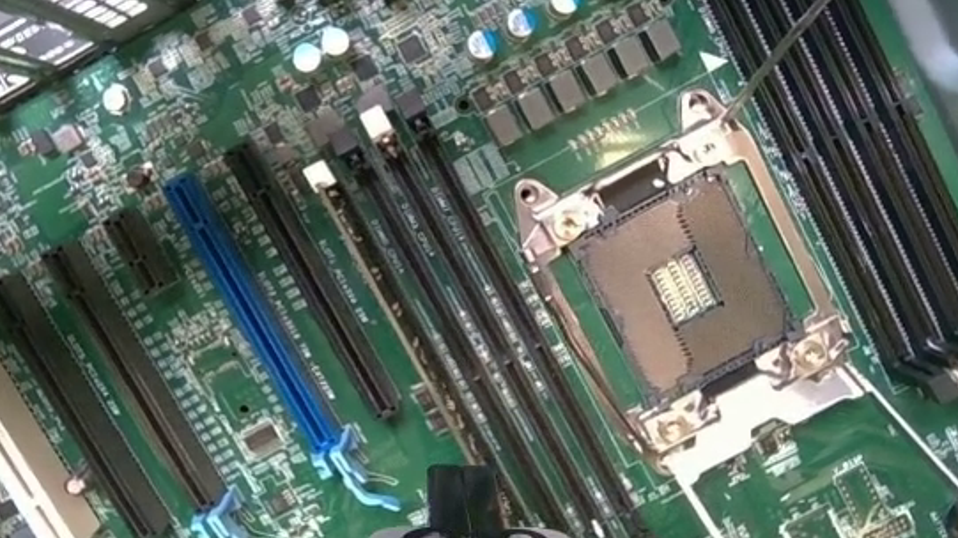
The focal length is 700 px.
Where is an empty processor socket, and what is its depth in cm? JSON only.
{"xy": [691, 291], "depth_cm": 21.2}
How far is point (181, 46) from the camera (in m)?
0.205
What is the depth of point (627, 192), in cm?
20.8
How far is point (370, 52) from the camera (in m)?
0.205
